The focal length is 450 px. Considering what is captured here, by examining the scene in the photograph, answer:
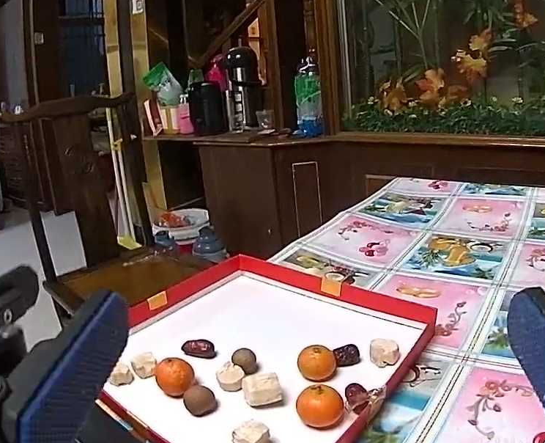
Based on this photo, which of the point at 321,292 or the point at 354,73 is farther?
the point at 354,73

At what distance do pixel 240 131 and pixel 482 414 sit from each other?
182.0 cm

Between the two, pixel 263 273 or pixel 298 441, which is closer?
pixel 298 441

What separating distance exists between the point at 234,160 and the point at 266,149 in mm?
188

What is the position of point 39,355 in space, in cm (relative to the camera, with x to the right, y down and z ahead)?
(-4.9, 2.9, 8.4)

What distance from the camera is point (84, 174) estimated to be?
128.0cm

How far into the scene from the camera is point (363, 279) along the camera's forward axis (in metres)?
0.561

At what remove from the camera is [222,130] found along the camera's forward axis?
202.5 centimetres

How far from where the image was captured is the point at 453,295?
19.16 inches

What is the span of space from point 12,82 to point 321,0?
3.821m

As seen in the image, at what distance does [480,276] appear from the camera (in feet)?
1.690

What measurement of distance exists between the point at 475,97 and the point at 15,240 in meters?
3.269

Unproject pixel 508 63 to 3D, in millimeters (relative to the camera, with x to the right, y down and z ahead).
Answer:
(805, -528, 1326)

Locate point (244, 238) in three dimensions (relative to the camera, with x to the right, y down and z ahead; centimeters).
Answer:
(-12.5, 7.7, 199.3)

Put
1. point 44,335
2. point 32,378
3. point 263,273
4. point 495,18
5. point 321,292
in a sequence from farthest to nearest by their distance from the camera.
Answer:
point 44,335
point 495,18
point 263,273
point 321,292
point 32,378

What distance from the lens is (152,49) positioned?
7.140 ft

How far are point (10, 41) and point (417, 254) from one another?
4796mm

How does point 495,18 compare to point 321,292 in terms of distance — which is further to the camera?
point 495,18

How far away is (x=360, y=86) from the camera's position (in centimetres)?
171.0

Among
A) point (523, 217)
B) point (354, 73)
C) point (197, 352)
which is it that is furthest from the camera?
point (354, 73)

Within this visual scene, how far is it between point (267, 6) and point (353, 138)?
0.675m

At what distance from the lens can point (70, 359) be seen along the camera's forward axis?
85 mm

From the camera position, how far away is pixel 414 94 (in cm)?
155.0
